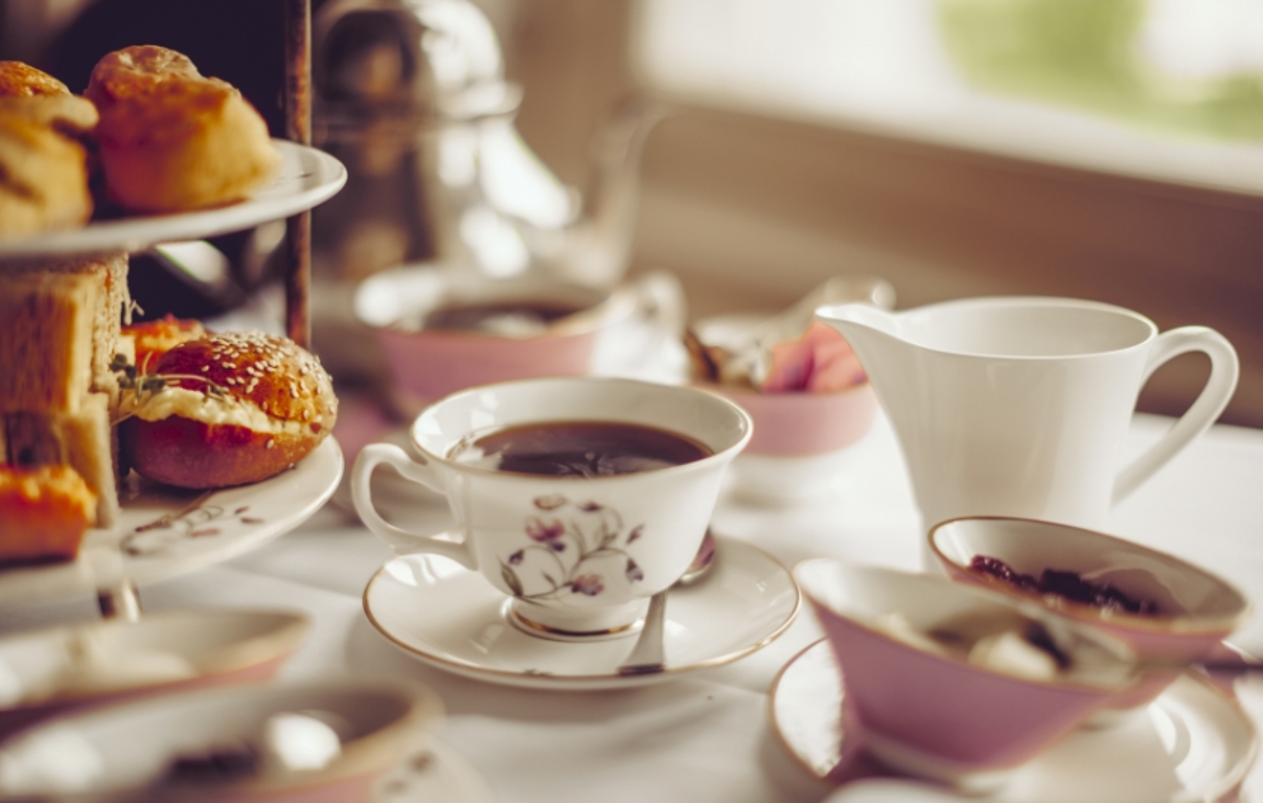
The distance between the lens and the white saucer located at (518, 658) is 549 millimeters.
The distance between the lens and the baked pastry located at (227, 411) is 553 millimeters.
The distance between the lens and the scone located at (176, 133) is 496 millimeters.
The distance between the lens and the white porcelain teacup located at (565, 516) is 533 millimeters.
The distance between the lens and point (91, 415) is 523 millimeters.
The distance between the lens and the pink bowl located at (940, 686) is 470 millimeters.
